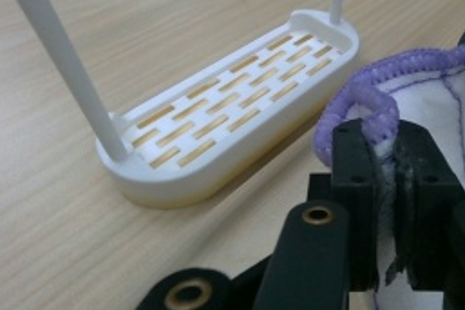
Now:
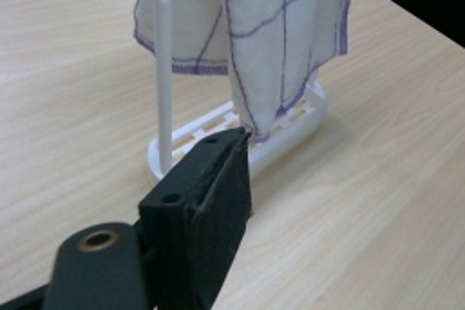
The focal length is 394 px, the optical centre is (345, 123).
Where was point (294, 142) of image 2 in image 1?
[317, 96]
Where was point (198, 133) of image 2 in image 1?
[183, 102]
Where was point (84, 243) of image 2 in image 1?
on the gripper
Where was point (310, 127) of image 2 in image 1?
[337, 73]
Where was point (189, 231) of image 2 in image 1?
on the gripper
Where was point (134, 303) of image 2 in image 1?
on the gripper
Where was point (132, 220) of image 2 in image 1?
[98, 235]
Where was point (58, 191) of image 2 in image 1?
out of view
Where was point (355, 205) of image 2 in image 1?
hidden
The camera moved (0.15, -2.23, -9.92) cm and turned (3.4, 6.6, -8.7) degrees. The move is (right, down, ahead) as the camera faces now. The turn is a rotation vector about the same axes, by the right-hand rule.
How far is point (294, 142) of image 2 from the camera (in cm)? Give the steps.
Match in image 1: (317, 96)
Lens distortion: small
With the camera's turn undone = (317, 96) rotated by (-3.4, -6.6, 8.7) degrees = (274, 112)
Parallax in y = 112 - 142 = -30 px
Pixels from centre = 112 - 123 = -11 px
Depth = (focal length · move down - pixels from centre · move ahead) / parallax = (394 · (-2.23) - (-11) · (-9.92)) / (-30) = (-878.62 - 109.12) / (-30) = -987.74 / (-30) = 32.9 cm
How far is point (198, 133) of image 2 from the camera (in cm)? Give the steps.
Match in image 1: (183, 102)
Lens distortion: small
With the camera's turn undone = (183, 102) rotated by (-3.4, -6.6, 8.7) degrees = (132, 96)
Parallax in x = 132 - 198 = -66 px
Pixels from centre = 132 - 345 = -213 px
Depth = (focal length · move right - pixels from centre · move ahead) / parallax = (394 · 0.15 - (-213) · (-9.92)) / (-66) = (59.1 - 2112.96) / (-66) = -2053.86 / (-66) = 31.1 cm
